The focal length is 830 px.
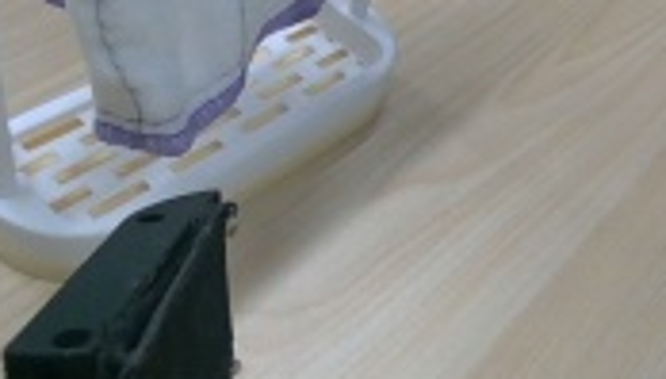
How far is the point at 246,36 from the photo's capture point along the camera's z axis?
0.787 ft

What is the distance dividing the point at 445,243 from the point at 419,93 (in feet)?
0.260

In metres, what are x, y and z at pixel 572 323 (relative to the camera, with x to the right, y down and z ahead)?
(0.084, 0.047, 0.285)

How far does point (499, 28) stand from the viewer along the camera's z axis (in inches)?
15.40

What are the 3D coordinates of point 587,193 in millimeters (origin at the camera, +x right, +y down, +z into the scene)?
(104, 2, 328)

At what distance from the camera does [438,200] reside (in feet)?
1.025

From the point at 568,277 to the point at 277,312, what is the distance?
10.8cm

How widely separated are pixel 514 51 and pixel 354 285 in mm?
159

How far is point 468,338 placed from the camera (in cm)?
27.5

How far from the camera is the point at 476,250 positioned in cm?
30.0

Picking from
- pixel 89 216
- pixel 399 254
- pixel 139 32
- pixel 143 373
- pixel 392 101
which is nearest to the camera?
pixel 143 373

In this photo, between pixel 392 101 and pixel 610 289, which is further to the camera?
pixel 392 101

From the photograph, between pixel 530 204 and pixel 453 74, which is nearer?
pixel 530 204

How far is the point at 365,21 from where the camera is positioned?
0.337 metres

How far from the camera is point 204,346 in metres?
0.087

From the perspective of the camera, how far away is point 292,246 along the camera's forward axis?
0.288 meters

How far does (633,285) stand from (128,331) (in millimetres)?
263

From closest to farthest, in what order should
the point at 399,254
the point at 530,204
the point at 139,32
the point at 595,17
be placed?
the point at 139,32
the point at 399,254
the point at 530,204
the point at 595,17

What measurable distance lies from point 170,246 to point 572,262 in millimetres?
244

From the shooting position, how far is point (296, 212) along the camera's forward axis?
29.9 centimetres

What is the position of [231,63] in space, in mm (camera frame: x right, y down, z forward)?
(-27, -35, 236)

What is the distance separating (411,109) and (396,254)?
0.250ft

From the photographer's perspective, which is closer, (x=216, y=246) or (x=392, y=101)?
(x=216, y=246)
